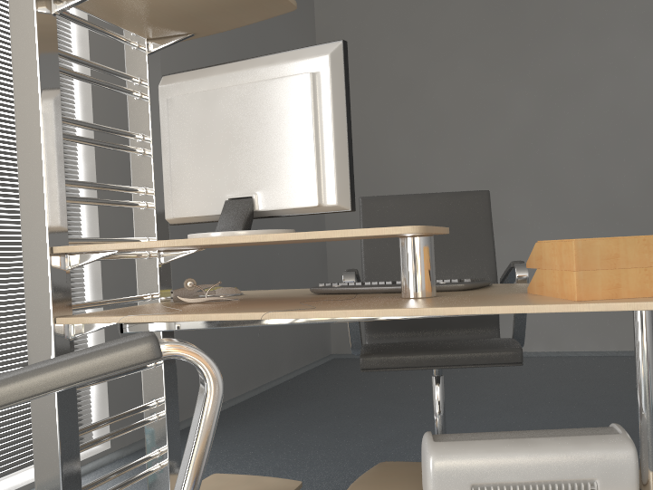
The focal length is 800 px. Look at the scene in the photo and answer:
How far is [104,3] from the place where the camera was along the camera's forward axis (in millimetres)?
1912

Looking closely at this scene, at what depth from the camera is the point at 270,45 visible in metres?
5.47

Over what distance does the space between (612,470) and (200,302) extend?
106 cm

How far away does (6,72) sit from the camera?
307 cm

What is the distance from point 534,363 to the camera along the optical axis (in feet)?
18.1

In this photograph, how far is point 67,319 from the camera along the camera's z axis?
1.77 m

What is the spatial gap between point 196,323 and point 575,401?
295cm

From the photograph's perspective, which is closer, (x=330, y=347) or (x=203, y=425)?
(x=203, y=425)

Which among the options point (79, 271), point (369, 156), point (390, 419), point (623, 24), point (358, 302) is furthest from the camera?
point (369, 156)

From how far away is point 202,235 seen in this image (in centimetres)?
175

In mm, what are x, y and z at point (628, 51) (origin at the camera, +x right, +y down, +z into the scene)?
(2139, -1374, 5688)

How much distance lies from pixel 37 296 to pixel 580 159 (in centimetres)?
475

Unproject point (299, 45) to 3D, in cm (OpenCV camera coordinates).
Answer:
(-20, -149, 603)

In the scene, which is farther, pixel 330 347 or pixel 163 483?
pixel 330 347

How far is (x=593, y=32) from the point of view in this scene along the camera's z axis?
5762 millimetres

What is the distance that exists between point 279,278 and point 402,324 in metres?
2.60

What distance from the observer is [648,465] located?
5.71 ft

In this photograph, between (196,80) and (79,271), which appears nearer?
(196,80)

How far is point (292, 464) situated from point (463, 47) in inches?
152

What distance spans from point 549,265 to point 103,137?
2.43 meters

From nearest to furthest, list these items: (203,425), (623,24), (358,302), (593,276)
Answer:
(203,425)
(593,276)
(358,302)
(623,24)

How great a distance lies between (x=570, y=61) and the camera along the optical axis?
581cm

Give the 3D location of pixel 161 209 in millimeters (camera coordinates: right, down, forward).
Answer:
(-464, -99, 2271)
